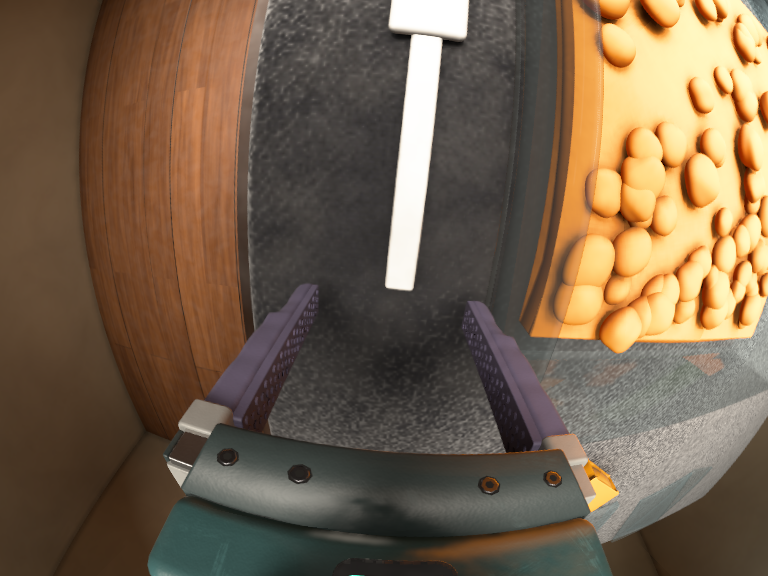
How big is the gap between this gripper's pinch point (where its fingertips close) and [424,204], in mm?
61

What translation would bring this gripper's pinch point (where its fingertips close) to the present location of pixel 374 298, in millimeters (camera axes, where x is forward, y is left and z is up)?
(31, 10, 3)

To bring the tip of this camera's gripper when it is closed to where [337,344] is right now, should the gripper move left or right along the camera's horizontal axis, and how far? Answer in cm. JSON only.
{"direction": "left", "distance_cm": 3.7}

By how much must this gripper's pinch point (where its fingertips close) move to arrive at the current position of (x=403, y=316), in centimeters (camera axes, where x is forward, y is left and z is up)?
(3.5, -0.9, -0.9)

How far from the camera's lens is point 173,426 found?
134.4 cm

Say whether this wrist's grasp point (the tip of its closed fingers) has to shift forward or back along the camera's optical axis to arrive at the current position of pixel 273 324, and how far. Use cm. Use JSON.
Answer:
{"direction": "back", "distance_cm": 4.9}

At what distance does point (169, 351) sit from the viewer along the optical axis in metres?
1.13

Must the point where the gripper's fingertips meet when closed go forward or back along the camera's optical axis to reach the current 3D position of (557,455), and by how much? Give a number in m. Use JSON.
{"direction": "back", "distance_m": 0.112}

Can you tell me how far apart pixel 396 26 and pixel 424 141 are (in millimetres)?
72

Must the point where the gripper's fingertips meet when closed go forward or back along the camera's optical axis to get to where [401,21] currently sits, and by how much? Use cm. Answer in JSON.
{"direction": "back", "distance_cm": 4.1}

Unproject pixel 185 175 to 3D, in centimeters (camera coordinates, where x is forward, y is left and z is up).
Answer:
(85.5, 67.6, 38.3)

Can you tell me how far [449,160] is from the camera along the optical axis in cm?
16.5

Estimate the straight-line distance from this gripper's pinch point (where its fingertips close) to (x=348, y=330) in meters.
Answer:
0.05

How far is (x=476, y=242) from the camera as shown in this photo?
18.3cm

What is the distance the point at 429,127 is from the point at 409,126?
11mm

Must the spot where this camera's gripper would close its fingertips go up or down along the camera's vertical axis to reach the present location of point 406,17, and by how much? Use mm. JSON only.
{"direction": "up", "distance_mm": 161}

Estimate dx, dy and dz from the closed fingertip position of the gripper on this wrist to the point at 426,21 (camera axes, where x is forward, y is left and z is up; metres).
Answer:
(-0.042, -0.019, 0.158)

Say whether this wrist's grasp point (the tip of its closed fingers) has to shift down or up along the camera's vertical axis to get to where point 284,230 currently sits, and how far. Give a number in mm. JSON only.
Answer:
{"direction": "up", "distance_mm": 46}

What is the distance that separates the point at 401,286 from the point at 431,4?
0.571 feet

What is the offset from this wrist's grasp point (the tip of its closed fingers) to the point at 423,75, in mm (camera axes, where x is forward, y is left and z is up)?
(-25, -18, 128)
